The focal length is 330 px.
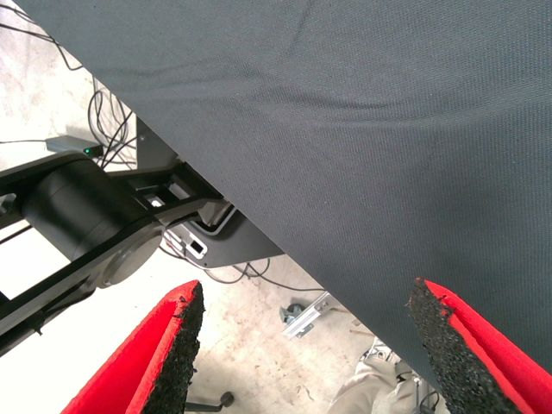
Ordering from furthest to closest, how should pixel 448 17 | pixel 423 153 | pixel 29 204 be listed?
1. pixel 29 204
2. pixel 423 153
3. pixel 448 17

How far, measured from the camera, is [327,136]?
0.156 m

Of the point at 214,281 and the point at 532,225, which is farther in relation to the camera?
the point at 214,281

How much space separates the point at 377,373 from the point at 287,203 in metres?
1.230

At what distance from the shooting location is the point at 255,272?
1.430 meters

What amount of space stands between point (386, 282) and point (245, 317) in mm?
1476

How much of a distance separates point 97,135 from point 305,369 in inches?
56.45

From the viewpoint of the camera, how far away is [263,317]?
1.513 meters

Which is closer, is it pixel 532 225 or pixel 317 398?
pixel 532 225

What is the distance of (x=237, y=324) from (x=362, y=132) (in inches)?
62.01

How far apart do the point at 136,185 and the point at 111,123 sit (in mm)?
971

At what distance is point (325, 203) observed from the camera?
0.167 meters

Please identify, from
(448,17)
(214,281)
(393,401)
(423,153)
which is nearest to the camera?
(448,17)

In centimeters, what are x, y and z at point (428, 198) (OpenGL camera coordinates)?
(6.8, 0.6, -14.9)

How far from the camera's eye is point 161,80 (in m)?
0.175

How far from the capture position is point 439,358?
0.272 ft

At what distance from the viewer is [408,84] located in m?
0.135

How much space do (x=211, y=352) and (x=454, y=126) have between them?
184.5 centimetres

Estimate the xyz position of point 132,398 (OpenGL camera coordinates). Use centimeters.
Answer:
(-2.8, -3.5, -6.3)

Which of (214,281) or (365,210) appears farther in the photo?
(214,281)

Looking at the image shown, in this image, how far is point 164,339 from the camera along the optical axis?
0.238 ft

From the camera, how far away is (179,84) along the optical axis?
0.172m

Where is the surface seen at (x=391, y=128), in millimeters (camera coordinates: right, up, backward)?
(49, 37, -144)
